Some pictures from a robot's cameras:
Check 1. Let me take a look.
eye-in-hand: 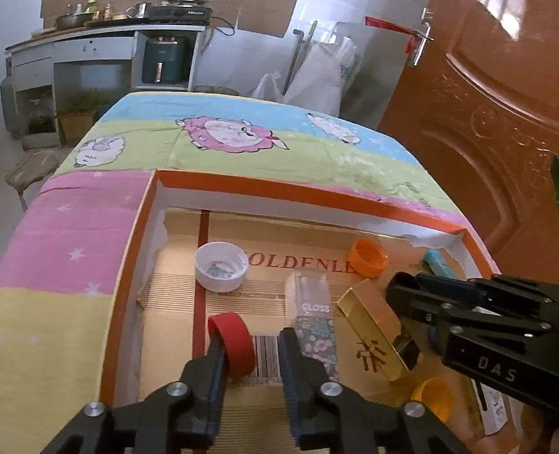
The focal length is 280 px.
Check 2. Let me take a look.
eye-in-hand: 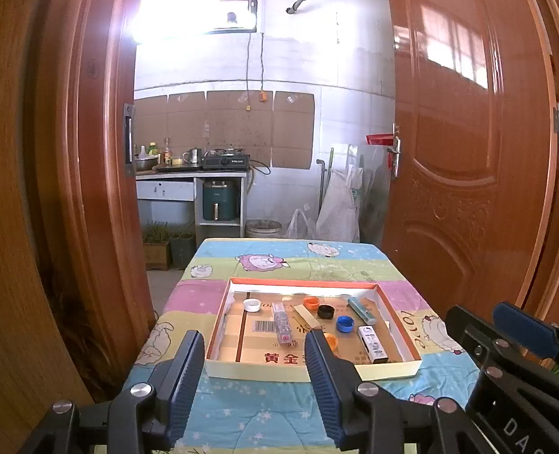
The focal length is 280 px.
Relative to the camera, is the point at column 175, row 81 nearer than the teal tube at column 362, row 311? Nope
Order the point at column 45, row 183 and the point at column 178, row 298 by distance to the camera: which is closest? The point at column 45, row 183
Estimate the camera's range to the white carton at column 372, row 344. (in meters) 0.37 m
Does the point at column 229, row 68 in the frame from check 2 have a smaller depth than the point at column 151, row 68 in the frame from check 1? Nope
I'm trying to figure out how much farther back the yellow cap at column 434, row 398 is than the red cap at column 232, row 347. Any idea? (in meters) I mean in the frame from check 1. 0.03 m
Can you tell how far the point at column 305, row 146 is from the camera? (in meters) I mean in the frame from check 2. 2.24 m
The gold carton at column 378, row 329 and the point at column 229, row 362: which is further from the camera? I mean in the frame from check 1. The gold carton at column 378, row 329
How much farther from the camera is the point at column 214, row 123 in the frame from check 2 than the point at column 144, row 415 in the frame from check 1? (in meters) 2.08 m
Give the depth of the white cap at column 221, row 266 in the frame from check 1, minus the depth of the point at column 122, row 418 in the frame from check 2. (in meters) 0.10 m
